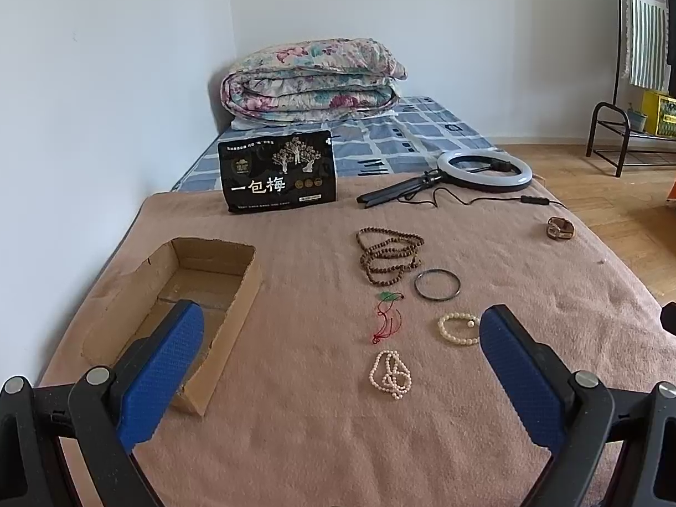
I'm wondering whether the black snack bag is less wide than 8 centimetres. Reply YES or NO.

NO

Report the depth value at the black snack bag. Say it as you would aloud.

Sixty-nine centimetres

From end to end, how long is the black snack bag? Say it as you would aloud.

Twenty-four centimetres

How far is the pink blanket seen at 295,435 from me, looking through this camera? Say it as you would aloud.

Thirty centimetres

